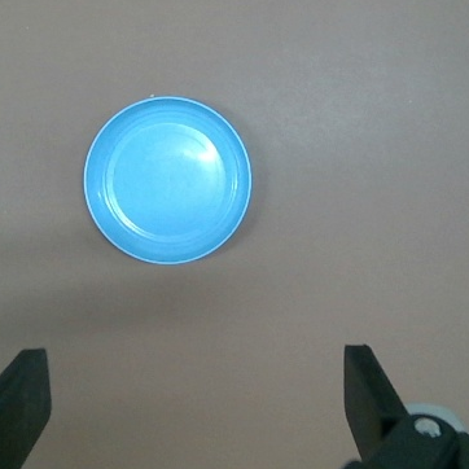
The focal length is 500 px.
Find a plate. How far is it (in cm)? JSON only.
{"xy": [167, 163], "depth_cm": 60.7}
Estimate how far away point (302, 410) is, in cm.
62.0
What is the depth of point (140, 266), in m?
0.62
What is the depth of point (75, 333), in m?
0.62
